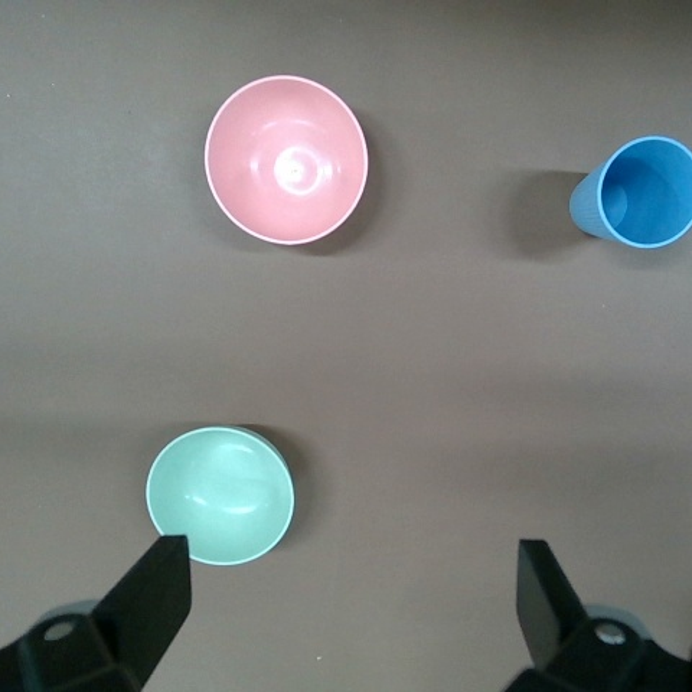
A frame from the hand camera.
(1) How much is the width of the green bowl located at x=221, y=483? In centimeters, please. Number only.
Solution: 13.4
